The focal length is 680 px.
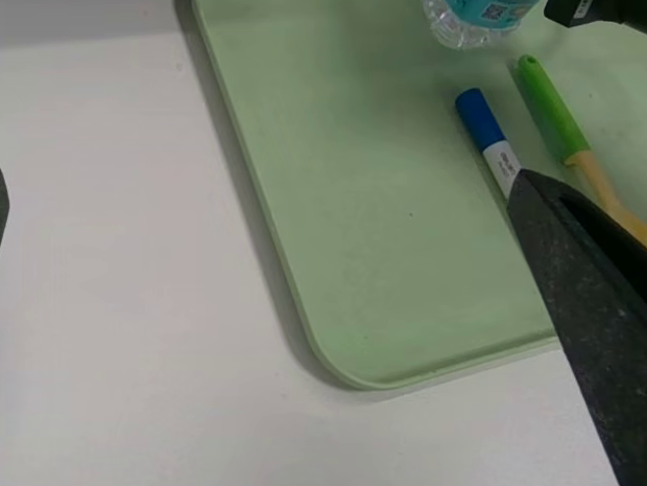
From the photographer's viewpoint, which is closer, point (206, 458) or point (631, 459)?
point (631, 459)

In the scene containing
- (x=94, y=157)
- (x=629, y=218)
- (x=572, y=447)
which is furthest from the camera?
(x=629, y=218)

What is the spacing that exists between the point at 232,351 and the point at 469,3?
261 mm

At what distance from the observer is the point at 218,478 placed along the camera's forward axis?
0.959ft

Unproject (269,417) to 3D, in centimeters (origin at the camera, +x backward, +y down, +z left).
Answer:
(-31.3, 7.9, 2.6)

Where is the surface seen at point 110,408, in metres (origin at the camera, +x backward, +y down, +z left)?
(-0.285, 0.072, 0.093)

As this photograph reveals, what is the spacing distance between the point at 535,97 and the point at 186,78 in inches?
8.91

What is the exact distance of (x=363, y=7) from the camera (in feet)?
1.448

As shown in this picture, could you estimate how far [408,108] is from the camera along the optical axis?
0.419m

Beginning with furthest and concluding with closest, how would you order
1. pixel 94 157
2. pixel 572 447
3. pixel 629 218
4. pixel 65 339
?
pixel 629 218 → pixel 572 447 → pixel 94 157 → pixel 65 339

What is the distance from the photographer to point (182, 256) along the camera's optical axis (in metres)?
0.326

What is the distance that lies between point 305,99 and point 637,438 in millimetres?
319

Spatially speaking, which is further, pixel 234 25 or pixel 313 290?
pixel 234 25

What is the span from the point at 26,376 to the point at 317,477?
0.447 ft

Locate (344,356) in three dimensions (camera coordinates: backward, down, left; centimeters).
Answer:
(-33.6, 5.5, -0.8)

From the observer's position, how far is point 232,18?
396 millimetres

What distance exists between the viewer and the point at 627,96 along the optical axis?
0.501m

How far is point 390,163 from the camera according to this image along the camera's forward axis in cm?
39.7

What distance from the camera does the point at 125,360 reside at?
0.295 metres

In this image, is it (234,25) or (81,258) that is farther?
(234,25)

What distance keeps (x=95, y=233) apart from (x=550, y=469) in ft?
0.821

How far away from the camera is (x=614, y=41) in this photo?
1.716 ft
